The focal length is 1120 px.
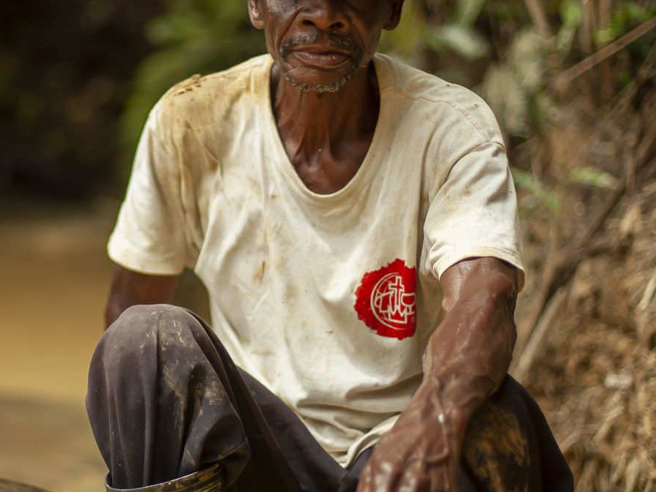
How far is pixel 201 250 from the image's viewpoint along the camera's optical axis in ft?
8.23

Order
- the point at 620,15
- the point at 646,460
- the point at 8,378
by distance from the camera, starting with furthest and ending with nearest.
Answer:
the point at 8,378 → the point at 620,15 → the point at 646,460

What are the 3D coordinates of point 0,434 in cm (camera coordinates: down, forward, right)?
(79, 457, -137)

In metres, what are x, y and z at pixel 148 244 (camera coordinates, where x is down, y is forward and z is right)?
(0.00, 2.45, -0.40)

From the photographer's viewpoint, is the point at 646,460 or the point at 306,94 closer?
the point at 306,94

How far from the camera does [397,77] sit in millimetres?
2425

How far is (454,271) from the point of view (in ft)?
6.93

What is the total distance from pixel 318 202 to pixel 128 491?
0.76 m

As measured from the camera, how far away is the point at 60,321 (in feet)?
21.1

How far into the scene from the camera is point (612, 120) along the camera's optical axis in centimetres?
384

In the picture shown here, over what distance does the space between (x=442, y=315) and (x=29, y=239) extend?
21.0 feet

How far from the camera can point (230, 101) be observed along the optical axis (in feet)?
8.10

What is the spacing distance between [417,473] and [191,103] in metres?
1.02

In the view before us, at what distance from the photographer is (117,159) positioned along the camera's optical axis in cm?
985

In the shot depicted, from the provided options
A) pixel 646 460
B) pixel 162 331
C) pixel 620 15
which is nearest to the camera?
pixel 162 331

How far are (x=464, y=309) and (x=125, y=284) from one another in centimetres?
84

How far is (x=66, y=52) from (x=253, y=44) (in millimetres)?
4088

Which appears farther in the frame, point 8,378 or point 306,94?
point 8,378

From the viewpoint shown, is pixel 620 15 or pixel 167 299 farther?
pixel 620 15

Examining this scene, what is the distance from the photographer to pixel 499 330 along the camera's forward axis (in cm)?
200

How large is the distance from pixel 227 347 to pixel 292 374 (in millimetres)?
206

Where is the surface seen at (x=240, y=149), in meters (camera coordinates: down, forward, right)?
(-0.21, 2.44, -0.19)

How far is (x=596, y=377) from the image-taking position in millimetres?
3627
